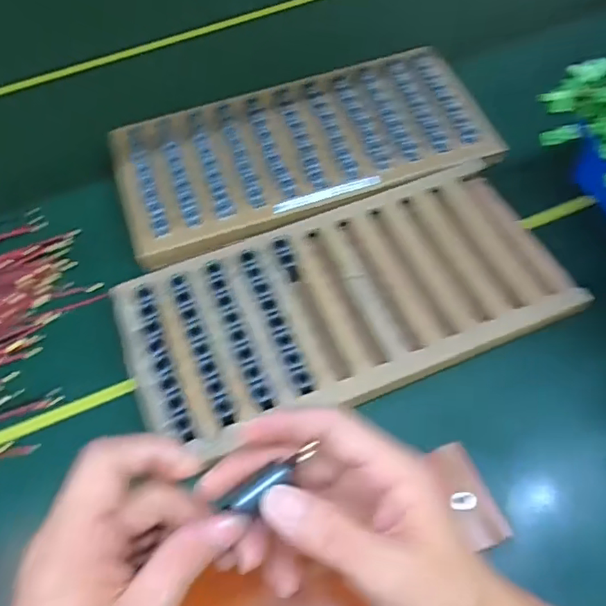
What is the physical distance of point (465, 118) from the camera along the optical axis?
560 mm

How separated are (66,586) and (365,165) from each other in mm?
424

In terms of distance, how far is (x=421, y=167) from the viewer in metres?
0.527

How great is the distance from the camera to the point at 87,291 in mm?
509

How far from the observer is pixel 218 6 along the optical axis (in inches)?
33.95

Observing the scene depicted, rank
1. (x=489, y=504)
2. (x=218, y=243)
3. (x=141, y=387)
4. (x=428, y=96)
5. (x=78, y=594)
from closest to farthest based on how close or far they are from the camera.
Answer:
(x=78, y=594)
(x=489, y=504)
(x=141, y=387)
(x=218, y=243)
(x=428, y=96)

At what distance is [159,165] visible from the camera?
0.551 m

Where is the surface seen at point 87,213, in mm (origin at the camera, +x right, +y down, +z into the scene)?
(-218, -90, 556)

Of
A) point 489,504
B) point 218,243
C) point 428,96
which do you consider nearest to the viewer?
point 489,504

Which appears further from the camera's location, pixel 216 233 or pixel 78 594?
pixel 216 233

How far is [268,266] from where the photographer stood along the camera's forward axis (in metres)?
0.479

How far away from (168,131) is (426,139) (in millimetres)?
264

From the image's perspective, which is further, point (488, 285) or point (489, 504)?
point (488, 285)

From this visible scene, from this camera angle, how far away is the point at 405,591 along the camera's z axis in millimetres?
242

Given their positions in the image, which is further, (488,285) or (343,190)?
(343,190)

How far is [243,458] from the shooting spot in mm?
270

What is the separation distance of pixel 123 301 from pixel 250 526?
26.8 centimetres

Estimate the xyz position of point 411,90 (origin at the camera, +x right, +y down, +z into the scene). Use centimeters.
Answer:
(11.4, -22.4, 58.2)

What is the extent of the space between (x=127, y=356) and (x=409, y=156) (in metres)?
0.323

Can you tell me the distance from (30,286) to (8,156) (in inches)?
9.65

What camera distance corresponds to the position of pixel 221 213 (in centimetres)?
51.4

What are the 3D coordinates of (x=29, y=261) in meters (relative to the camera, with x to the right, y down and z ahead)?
(-0.258, -0.039, 0.521)

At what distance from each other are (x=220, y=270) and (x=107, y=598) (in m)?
0.290
